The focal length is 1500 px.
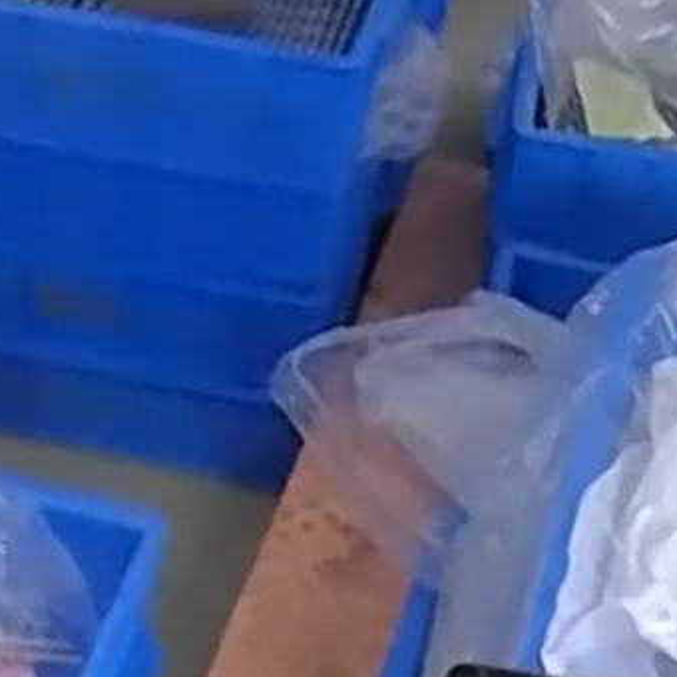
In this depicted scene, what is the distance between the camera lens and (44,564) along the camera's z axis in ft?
2.640

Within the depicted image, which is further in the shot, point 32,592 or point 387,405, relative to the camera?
point 387,405

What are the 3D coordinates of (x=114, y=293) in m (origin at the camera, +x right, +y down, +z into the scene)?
(-0.180, -0.036, 1.192)

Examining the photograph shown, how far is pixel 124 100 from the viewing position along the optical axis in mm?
1081

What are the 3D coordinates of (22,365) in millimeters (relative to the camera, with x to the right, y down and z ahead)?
(-267, 23, 1248)

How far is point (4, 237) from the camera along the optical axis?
118.1cm

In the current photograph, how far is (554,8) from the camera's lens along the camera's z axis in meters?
1.219

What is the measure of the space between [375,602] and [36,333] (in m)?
0.376

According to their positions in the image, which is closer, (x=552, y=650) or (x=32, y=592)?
(x=552, y=650)

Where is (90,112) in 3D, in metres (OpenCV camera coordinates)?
(-0.182, -0.166, 1.093)

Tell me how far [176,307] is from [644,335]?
0.485m

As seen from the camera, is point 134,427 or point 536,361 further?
point 134,427

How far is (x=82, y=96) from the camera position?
1087mm

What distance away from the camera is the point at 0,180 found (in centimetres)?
114.6

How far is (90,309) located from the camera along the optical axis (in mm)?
1206

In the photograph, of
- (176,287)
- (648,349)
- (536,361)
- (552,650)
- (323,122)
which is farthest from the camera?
(176,287)

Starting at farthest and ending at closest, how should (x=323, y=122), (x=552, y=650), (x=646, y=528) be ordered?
1. (x=323, y=122)
2. (x=646, y=528)
3. (x=552, y=650)

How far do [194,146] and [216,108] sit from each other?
38 mm

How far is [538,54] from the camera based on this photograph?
1.214 meters

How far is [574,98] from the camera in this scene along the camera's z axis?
1.226m

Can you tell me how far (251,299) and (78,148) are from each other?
17.9 cm

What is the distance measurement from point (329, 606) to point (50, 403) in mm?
353

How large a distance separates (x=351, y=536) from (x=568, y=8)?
0.450 m
